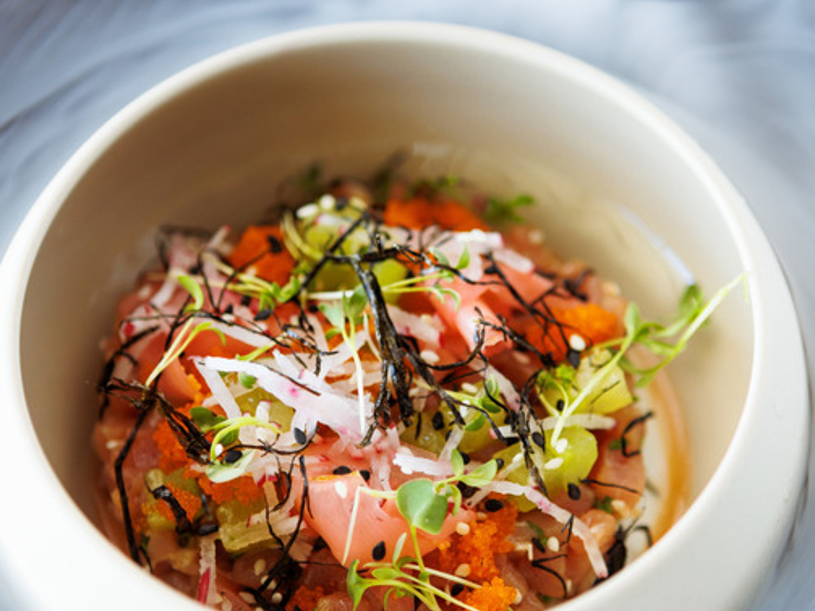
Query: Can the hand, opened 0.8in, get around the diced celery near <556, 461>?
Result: Yes
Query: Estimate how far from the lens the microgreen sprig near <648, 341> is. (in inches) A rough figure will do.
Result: 9in
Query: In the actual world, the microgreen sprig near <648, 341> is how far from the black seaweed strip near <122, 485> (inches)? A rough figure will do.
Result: 4in
